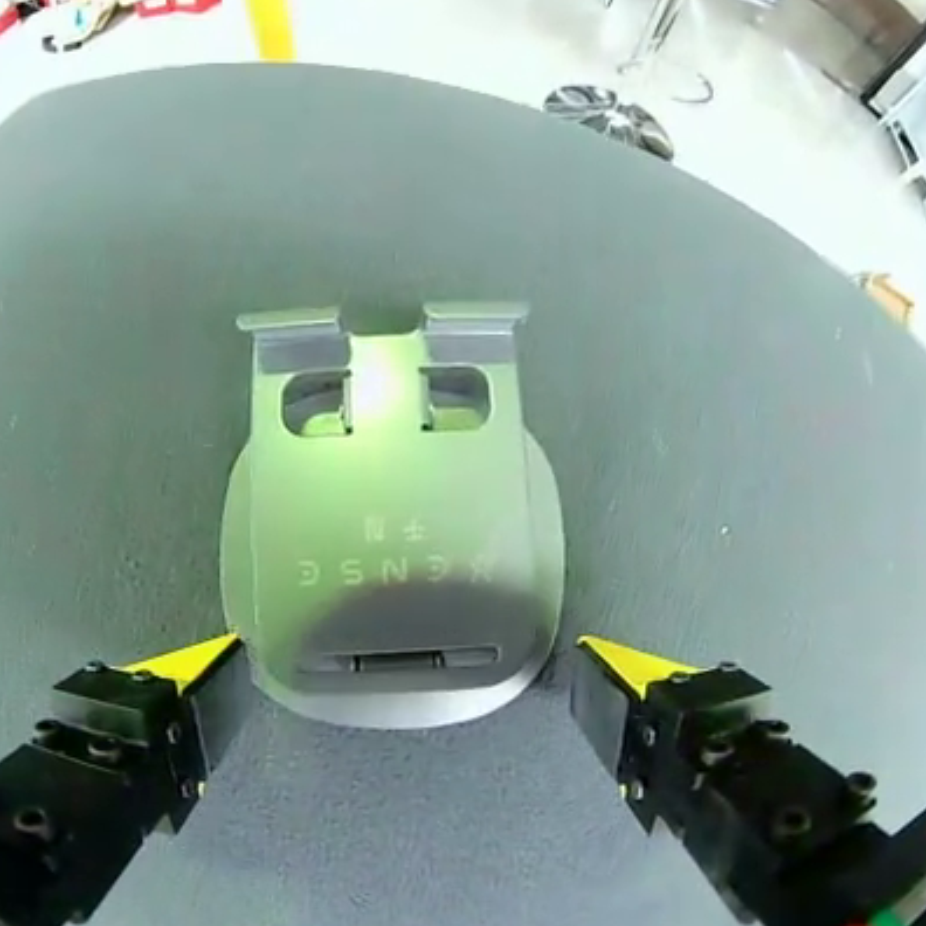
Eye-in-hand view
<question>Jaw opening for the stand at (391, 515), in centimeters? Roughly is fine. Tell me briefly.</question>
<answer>Side to side, the width of the stand at (391, 515) is about 8 cm.</answer>
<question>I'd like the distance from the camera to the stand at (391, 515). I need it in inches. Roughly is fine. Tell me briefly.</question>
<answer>Measured from the camera, the stand at (391, 515) is 4 in away.</answer>
